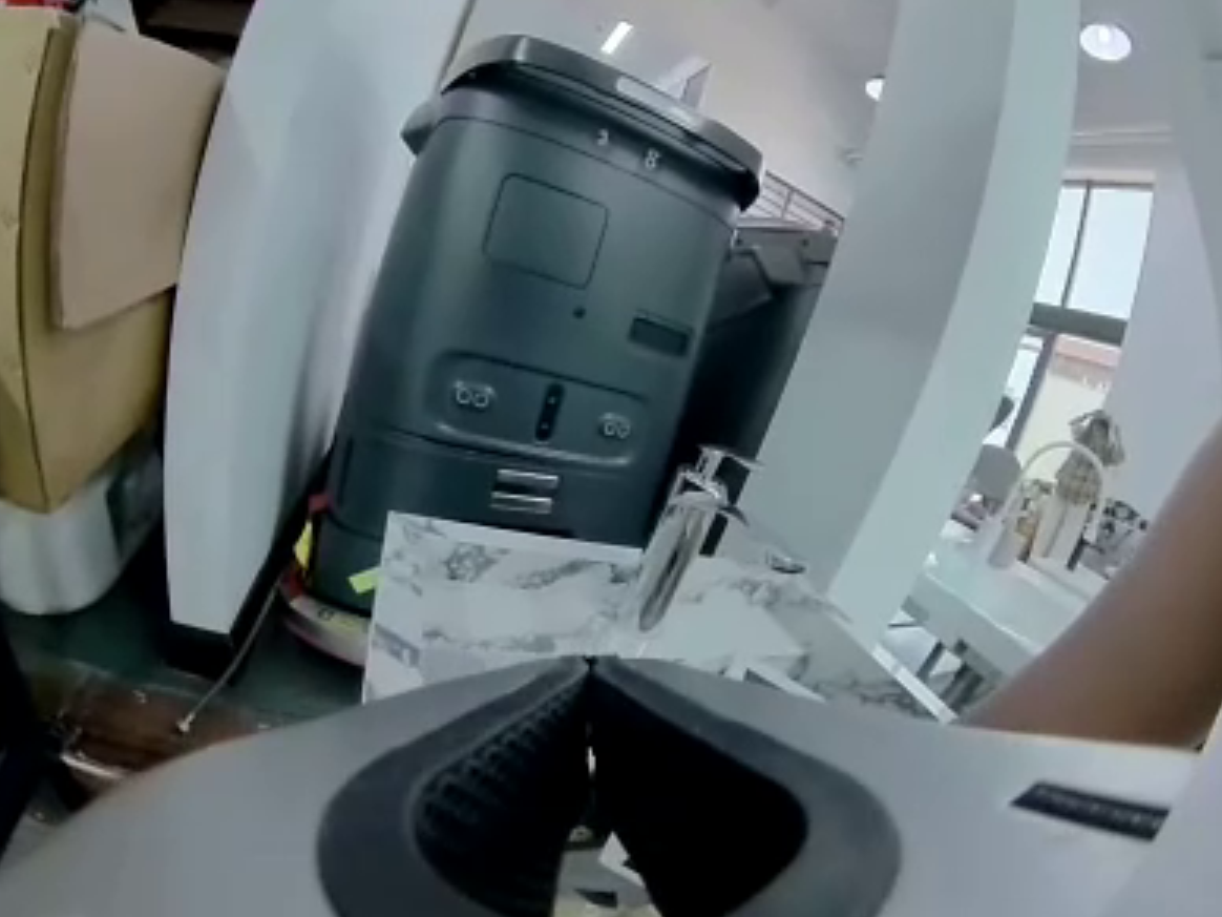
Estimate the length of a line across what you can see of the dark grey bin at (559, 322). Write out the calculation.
Real span ≈ 53.4 cm
Opposite edges: (365, 308), (694, 382)
Apparent span = √((694 - 365)² + (382 - 308)²) = 337 px
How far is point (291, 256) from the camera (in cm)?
58.9
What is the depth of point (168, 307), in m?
0.452
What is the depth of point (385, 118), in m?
0.855
